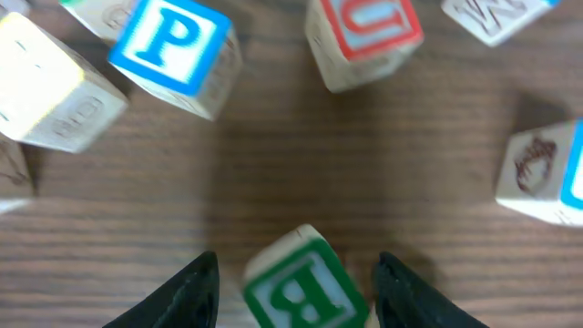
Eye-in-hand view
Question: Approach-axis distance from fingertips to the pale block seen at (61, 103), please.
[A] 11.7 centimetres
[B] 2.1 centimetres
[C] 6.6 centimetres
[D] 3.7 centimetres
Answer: [B] 2.1 centimetres

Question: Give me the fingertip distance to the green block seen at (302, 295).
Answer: 1.4 centimetres.

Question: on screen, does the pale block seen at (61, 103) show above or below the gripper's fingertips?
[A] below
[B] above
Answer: [B] above

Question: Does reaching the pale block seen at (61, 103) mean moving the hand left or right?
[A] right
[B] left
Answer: [B] left

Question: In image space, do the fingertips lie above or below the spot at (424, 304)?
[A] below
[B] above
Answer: [B] above

